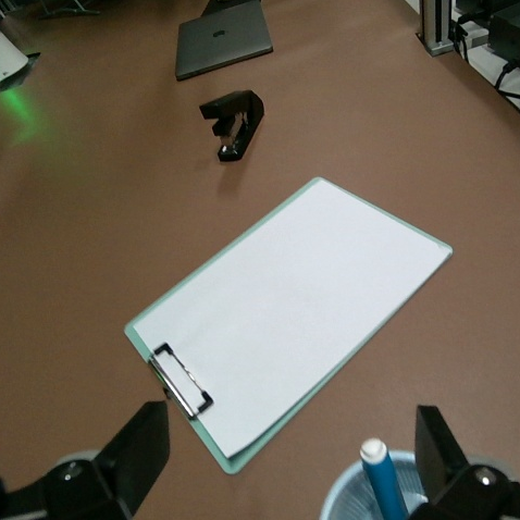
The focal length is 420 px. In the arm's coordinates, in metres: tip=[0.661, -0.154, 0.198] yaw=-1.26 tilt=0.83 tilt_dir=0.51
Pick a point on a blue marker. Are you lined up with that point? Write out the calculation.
Blue marker: pixel (378, 465)
Going straight down, the gripper lands at: (343, 476)
Error right in the image ~ 0.023 m
Error up in the image ~ 0.000 m
Image right, in the arm's axes = (cos(yaw), sin(yaw)) = (cos(-1.26), sin(-1.26)) = (0.306, -0.952)
Image up, in the arm's axes = (-sin(yaw), cos(yaw)) = (0.952, 0.306)
Move = error right * image right + error up * image up = 0.023 * (0.306, -0.952) + 0.000 * (0.952, 0.306) = (0.007, -0.022) m
Goal = tip + move = (0.661, -0.154) + (0.007, -0.022) = (0.668, -0.176) m
Distance to move = sqrt(0.007**2 + (-0.022)**2) = 0.023 m
Lined up (within 0.02 m)? 0.023 >= 0.02, so no
